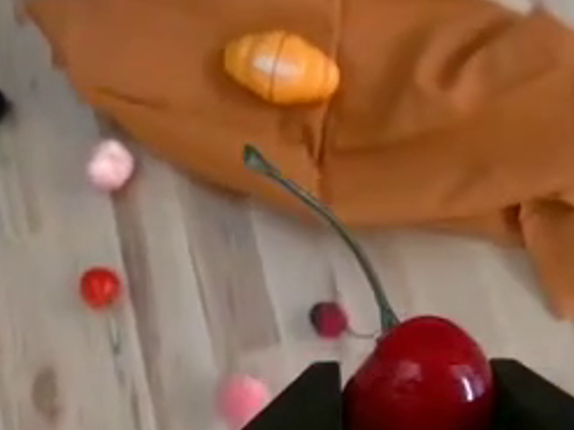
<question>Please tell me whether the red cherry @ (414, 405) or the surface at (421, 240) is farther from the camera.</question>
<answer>the surface at (421, 240)</answer>
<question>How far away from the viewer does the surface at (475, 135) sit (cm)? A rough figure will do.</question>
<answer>about 47 cm</answer>
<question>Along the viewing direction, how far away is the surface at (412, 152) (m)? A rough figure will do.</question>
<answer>about 0.47 m</answer>
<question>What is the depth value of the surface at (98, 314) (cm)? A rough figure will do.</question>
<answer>about 50 cm</answer>
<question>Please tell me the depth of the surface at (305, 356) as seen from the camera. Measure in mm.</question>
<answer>about 473 mm</answer>
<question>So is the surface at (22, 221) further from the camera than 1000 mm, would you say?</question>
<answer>no</answer>
